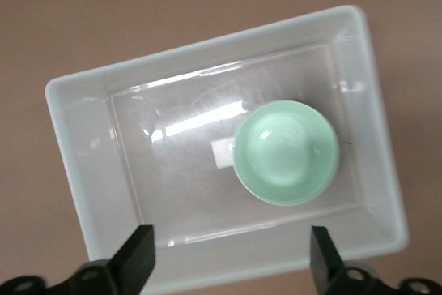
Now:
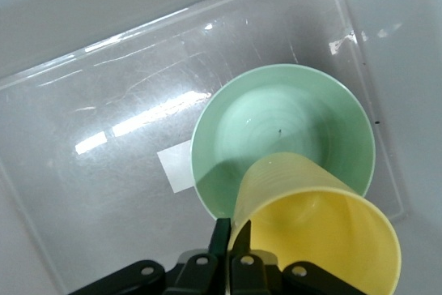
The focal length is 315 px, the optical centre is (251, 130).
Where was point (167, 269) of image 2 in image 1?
[205, 215]
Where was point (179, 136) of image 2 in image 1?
[226, 134]
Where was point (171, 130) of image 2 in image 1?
[221, 129]
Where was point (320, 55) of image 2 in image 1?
[316, 97]
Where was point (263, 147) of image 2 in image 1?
[275, 148]
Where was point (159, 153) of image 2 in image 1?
[212, 142]
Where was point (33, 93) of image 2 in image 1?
[146, 97]
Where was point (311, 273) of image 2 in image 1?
on the gripper
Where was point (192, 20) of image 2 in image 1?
[243, 67]
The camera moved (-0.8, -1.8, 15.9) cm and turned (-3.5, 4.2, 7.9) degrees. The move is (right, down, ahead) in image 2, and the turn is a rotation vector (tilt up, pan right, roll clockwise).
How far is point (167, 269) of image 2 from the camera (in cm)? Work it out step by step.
Same point in image 1: (205, 215)
Lens distortion: small
Without the rotation = (205, 215) rotated by (3.5, -4.2, -7.9) degrees = (193, 203)
Parallax in y = 203 - 269 = -66 px
Pixels from centre = 203 - 130 = 73 px
Depth = (focal length · move down - pixels from centre · move ahead) / parallax = (315 · (-1.8) - 73 · 15.9) / (-66) = (-567 - 1160.7) / (-66) = -1727.7 / (-66) = 26.2 cm
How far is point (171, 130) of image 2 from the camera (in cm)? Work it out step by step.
Same point in image 1: (221, 129)
Lens distortion: small
Without the rotation = (221, 129) rotated by (3.5, -4.2, -7.9) degrees = (196, 115)
Parallax in x = 196 - 171 = 25 px
Pixels from centre = 196 - 251 = -55 px
Depth = (focal length · move right - pixels from centre · move ahead) / parallax = (315 · (-0.8) - (-55) · 15.9) / 25 = (-252 - (-874.5)) / 25 = 622.5 / 25 = 24.9 cm
